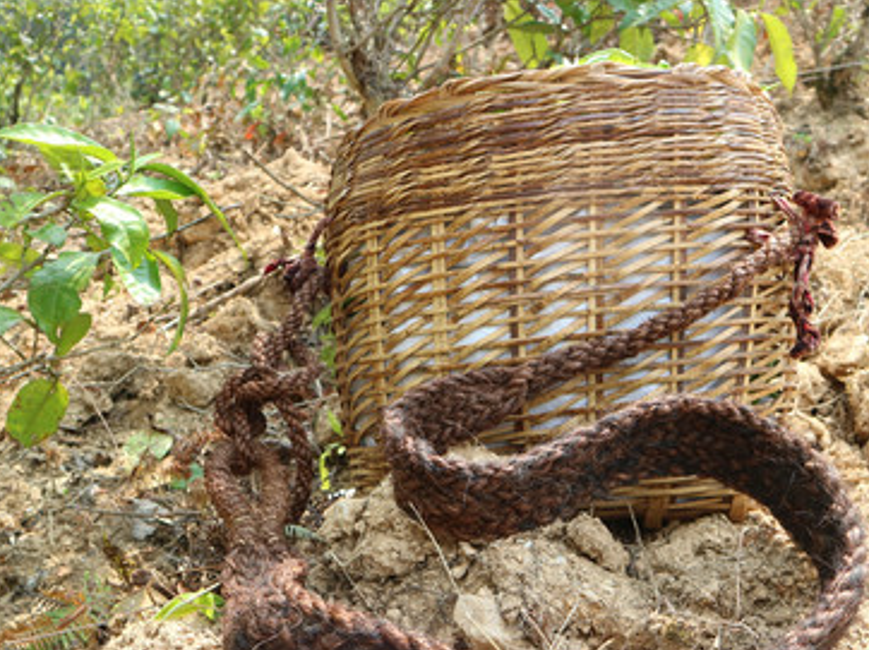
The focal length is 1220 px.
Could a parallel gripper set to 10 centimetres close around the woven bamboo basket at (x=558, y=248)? No.
